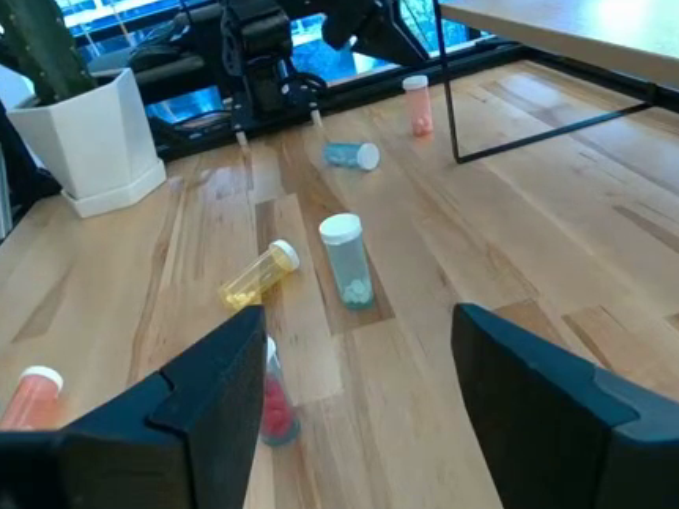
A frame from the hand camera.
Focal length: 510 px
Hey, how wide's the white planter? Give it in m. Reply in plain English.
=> Maybe 0.124 meters.
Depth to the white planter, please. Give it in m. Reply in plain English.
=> Looks like 0.555 meters.
